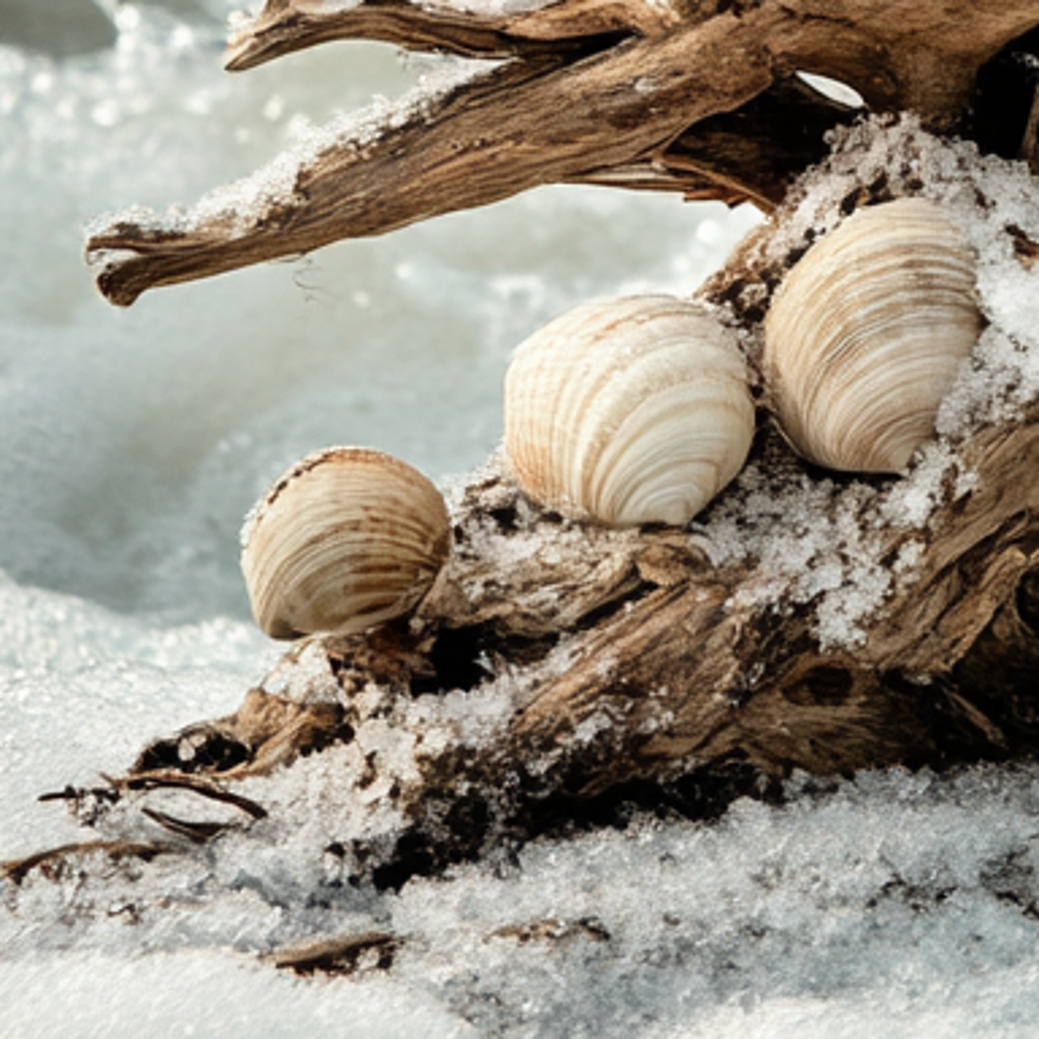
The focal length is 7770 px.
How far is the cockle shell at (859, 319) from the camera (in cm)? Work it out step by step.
Opposite edges: (876, 205), (875, 474)
Actual size: about 6.0 cm
Size in pixels = sqrt((876 - 875)^2 + (474 - 205)^2) = 269 px
Depth = focal length * actual size / size in pixels = 7770 * 6.0 / 269 = 173.3 cm
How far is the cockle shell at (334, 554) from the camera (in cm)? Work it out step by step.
Opposite edges: (242, 541), (451, 539)
Actual size: about 4.7 cm
Size in pixels = sqrt((451 - 242)^2 + (541 - 539)^2) = 209 px
Depth = focal length * actual size / size in pixels = 7770 * 4.7 / 209 = 174.7 cm
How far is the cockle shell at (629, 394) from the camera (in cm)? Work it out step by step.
Opposite edges: (504, 408), (754, 408)
Actual size: about 5.5 cm
Size in pixels = 754 - 504 = 250 px
Depth = focal length * actual size / size in pixels = 7770 * 5.5 / 250 = 170.9 cm
